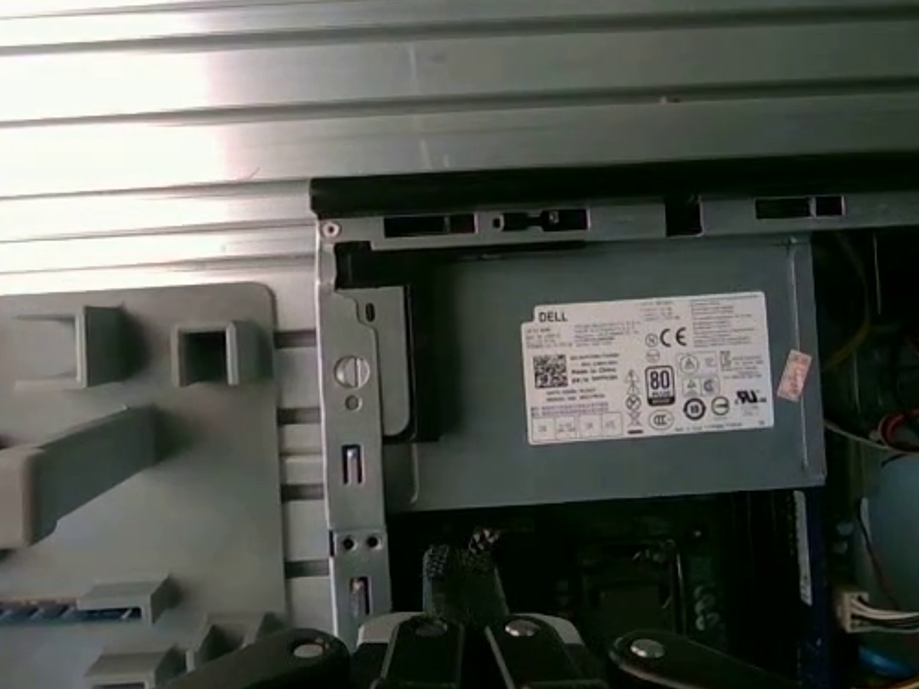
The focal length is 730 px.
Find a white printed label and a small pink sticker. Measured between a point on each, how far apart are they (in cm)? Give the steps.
White printed label: at (668, 366), depth ≈ 22.5 cm
Small pink sticker: at (798, 362), depth ≈ 22.6 cm
Gap across the image ≈ 4.1 cm
Depth gap = 22.6 - 22.5 = 0.1 cm
Straight-line distance = √(gap across the image² + depth gap²) = √(4.1² + 0.1²) = 4.1 cm
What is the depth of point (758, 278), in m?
0.227
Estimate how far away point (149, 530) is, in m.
0.368
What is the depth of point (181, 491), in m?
0.370
